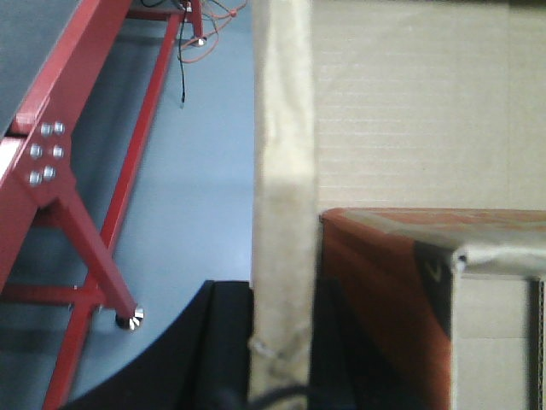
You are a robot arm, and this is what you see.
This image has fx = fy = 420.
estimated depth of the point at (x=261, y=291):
9.0 centimetres
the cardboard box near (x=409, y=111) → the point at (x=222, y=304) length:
21.8 centimetres
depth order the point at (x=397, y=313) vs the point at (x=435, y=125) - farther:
the point at (x=435, y=125)
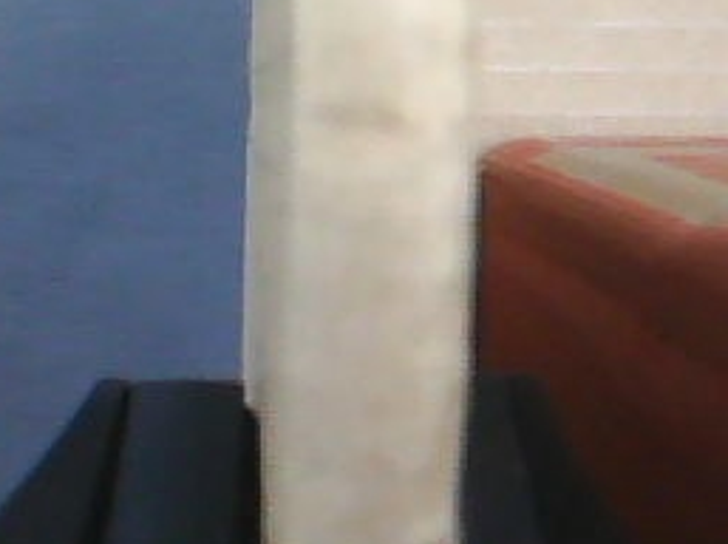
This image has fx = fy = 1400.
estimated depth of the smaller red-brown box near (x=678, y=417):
14.0 centimetres
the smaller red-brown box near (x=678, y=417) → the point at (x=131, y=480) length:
6.3 centimetres
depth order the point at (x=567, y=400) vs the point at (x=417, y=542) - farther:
the point at (x=567, y=400)
